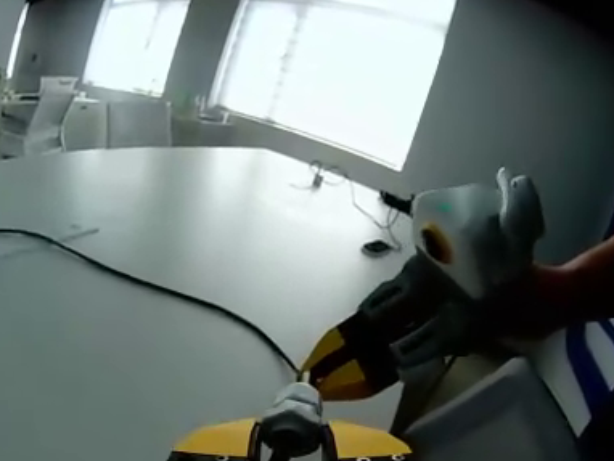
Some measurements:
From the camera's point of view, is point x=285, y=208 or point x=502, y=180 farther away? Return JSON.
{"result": "point x=285, y=208"}
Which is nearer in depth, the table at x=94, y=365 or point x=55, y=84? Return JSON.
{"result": "table at x=94, y=365"}
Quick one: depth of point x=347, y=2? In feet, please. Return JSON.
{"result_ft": 7.9}
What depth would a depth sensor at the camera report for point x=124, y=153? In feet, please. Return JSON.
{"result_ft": 3.7}
